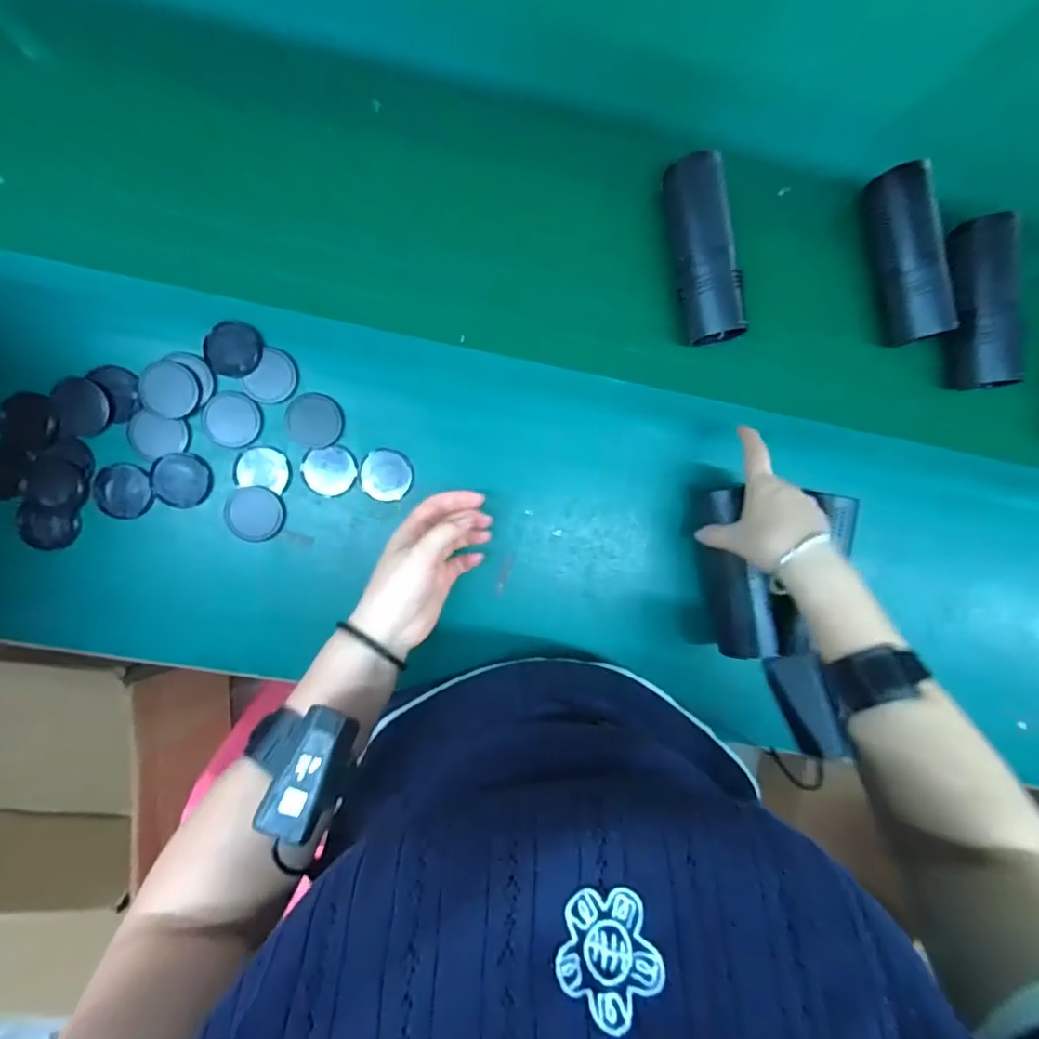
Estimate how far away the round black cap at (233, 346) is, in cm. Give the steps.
Edge pixels: (202, 348), (264, 348)
Actual span ≈ 5.6 cm
Apparent span = 264 − 202 = 62 px
Focal length ≈ 530 px
Distance from the camera = focal length × actual span / apparent span = 530 × 5.6 / 62 = 47.9 cm
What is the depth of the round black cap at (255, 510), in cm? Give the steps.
Edge pixels: (223, 514), (286, 514)
Actual span ≈ 5.8 cm
Apparent span = 286 − 223 = 63 px
Distance from the camera = focal length × actual span / apparent span = 530 × 5.8 / 63 = 48.8 cm
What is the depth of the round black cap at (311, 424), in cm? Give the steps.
Edge pixels: (285, 420), (344, 420)
Actual span ≈ 5.5 cm
Apparent span = 344 − 285 = 59 px
Distance from the camera = focal length × actual span / apparent span = 530 × 5.5 / 59 = 49.4 cm
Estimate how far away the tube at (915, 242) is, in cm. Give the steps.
Edge pixels: (891, 168), (924, 340)
Actual span ≈ 17.3 cm
Apparent span = √((924 − 891)² + (340 − 168)²) = 175 px
Distance from the camera = focal length × actual span / apparent span = 530 × 17.3 / 175 = 52.4 cm
